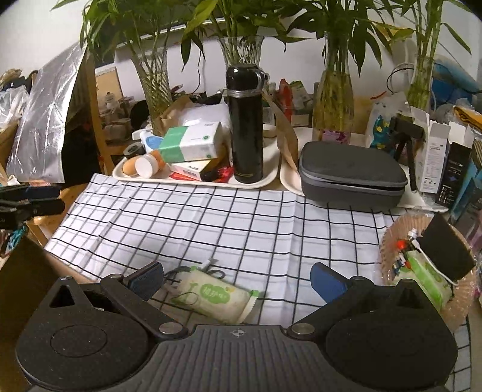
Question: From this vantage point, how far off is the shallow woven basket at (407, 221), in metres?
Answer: It's roughly 0.335 m from the lens.

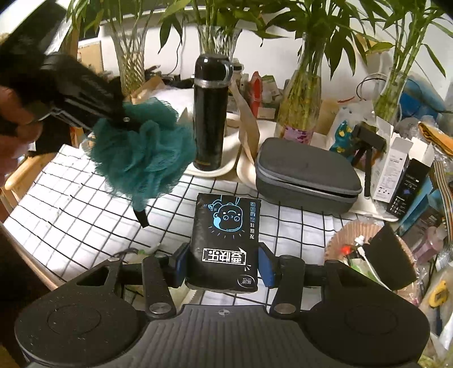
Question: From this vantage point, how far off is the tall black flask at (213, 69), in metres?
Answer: It's roughly 0.300 m from the lens.

